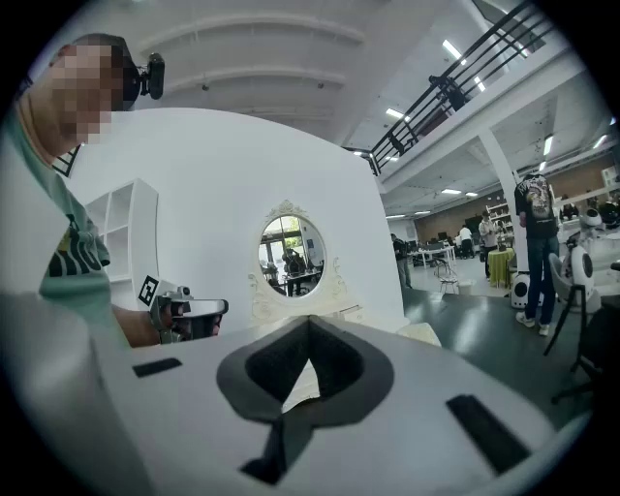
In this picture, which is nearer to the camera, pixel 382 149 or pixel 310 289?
pixel 310 289

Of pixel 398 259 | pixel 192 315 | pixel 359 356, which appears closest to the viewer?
pixel 359 356

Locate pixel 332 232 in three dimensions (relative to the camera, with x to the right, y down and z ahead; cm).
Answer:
(16.8, -10.5, 105.5)

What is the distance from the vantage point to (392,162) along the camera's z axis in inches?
106.57

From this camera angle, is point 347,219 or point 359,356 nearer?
point 359,356

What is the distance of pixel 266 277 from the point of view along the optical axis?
92.3 centimetres

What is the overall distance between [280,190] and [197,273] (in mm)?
791

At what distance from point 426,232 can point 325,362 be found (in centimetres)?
765.4

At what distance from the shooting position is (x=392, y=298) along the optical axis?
3.759 feet

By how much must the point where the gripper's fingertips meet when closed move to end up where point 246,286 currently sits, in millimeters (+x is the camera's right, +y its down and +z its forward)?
(-390, 198, 756)

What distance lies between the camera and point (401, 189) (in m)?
3.203

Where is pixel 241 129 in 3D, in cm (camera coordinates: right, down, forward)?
(-57.5, -99.3, 97.7)

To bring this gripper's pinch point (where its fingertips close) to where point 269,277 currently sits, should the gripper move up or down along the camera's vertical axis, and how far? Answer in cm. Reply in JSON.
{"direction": "down", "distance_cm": 15.1}

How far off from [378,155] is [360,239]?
11.573ft

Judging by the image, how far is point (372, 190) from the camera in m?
1.248

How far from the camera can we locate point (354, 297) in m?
1.033

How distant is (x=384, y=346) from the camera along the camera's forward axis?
0.062m

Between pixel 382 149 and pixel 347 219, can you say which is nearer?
pixel 347 219

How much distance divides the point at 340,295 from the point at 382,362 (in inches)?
39.81

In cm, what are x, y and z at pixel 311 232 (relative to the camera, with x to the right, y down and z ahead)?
(1.2, -9.5, 103.0)

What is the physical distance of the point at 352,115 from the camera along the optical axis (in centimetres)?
342.8

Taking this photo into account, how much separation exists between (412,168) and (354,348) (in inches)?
135.00

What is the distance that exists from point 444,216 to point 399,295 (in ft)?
19.434

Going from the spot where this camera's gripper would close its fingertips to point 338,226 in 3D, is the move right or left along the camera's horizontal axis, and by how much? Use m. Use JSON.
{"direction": "right", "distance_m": 0.223}

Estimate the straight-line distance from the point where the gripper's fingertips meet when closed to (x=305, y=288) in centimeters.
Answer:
90.5

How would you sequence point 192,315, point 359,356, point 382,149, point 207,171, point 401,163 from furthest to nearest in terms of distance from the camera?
point 382,149
point 401,163
point 207,171
point 192,315
point 359,356

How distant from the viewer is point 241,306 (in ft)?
2.751
